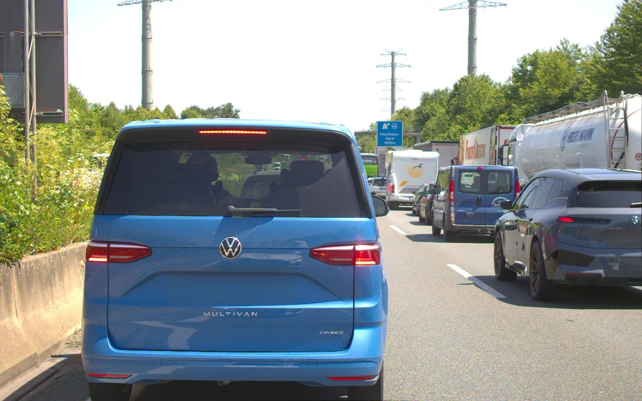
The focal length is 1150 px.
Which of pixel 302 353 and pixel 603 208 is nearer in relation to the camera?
pixel 302 353

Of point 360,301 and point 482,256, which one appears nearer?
point 360,301

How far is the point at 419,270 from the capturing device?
19306mm

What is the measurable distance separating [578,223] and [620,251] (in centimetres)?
59

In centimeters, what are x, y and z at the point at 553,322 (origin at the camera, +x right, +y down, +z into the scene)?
(253, 135, 1236)

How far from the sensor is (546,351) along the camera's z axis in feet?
33.5

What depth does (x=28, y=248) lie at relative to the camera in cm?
953

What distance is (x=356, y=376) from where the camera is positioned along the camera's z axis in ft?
21.7

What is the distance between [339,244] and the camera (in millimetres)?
6692

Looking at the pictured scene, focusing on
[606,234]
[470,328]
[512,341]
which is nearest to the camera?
[512,341]

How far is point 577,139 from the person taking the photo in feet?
108

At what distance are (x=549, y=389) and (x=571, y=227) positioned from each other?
556 centimetres

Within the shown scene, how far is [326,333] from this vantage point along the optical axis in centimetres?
667

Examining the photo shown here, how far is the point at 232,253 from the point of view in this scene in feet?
21.0

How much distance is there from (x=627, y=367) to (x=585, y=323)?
296 cm

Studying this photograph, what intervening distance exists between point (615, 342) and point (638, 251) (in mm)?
2682

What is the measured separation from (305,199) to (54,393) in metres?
2.51

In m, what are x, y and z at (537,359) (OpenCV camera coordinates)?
(1.85, 1.37, 9.70)

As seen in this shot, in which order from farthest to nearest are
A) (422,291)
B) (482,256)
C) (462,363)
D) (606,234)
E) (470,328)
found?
(482,256) → (422,291) → (606,234) → (470,328) → (462,363)

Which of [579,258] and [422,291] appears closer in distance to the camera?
[579,258]

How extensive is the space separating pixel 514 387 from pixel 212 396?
7.39 feet

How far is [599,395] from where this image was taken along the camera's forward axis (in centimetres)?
810

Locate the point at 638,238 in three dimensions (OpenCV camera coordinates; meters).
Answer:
(3.73, 0.49, 13.34)
